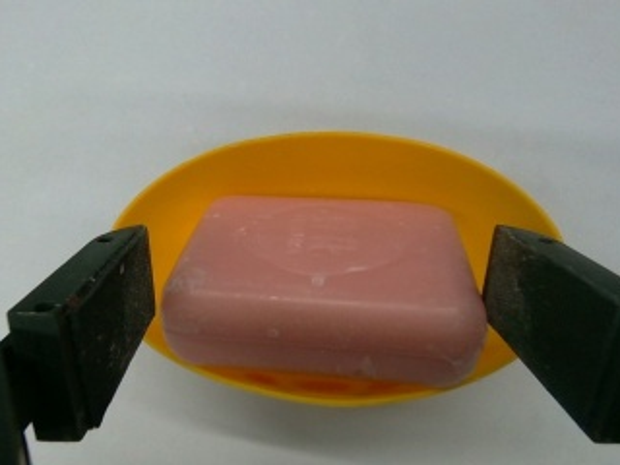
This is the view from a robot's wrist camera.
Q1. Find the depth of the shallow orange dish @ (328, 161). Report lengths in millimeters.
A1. 134

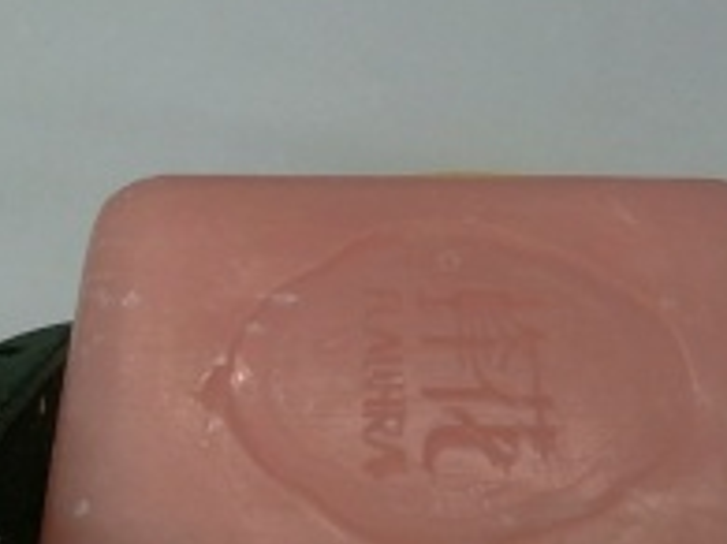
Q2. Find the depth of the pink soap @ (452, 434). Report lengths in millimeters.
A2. 75

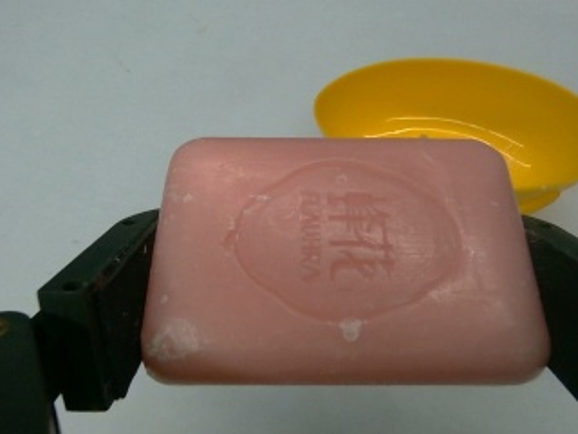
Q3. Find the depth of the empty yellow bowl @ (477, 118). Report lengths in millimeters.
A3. 199

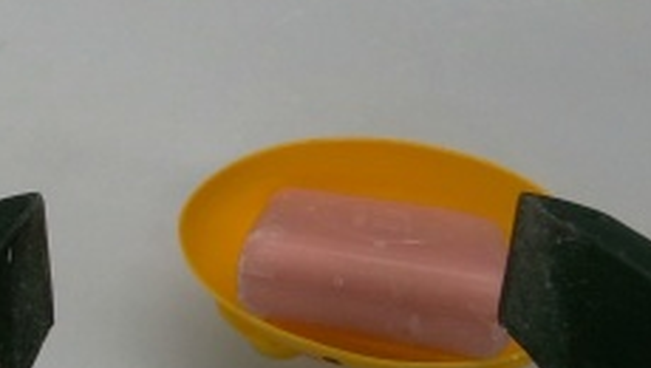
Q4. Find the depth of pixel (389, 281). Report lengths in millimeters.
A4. 169

